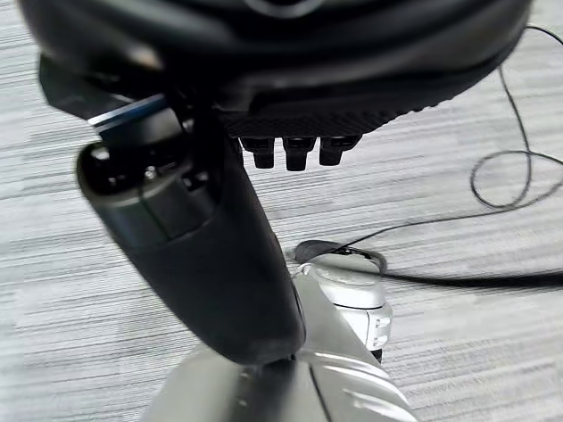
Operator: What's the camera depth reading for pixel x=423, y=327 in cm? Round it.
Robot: About 59 cm
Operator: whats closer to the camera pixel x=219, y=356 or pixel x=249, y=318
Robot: Pixel x=249, y=318
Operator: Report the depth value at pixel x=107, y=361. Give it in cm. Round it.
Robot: About 57 cm
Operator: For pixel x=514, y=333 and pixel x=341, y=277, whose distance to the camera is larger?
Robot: Pixel x=514, y=333
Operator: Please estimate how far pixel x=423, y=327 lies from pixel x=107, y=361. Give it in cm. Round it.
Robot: About 69 cm
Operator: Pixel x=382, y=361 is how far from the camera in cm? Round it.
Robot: About 58 cm
